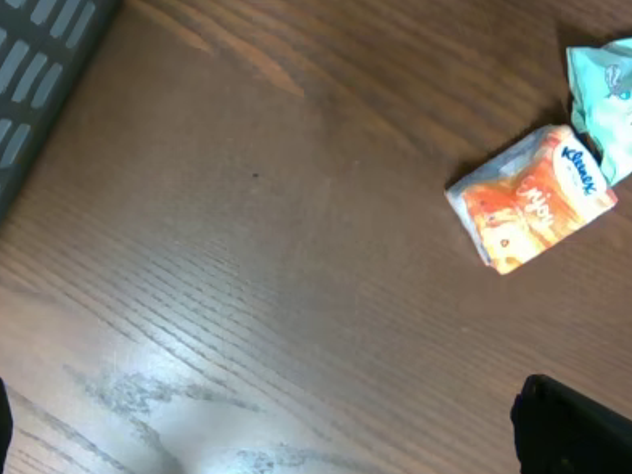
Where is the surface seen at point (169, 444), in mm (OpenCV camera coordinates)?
(-93, 131, 324)

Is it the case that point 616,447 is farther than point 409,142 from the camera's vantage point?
No

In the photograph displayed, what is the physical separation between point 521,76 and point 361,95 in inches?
3.73

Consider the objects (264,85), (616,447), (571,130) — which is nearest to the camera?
(616,447)

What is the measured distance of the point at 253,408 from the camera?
0.325 metres

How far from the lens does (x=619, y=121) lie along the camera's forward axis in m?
0.291

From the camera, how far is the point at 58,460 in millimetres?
321

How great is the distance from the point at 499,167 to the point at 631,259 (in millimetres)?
102

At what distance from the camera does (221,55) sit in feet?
1.022

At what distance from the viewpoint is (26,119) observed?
0.256 m

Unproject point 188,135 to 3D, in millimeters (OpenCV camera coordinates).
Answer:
(-78, -62, 313)

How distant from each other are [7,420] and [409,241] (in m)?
0.259

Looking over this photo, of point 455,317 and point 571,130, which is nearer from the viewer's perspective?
point 571,130

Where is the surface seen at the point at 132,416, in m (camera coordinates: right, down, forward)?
(-0.116, 0.114, 0.322)

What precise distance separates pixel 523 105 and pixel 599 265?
0.345 feet

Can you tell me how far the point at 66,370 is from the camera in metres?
0.318

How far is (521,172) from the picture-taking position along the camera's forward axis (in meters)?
0.292

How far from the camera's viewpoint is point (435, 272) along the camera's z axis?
32.5 cm

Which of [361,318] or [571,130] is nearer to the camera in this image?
[571,130]

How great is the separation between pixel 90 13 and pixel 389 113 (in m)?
0.178

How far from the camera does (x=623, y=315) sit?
33.1 cm

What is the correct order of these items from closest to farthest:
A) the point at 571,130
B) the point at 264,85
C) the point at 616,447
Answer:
the point at 616,447, the point at 571,130, the point at 264,85

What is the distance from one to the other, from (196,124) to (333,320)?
0.146 metres
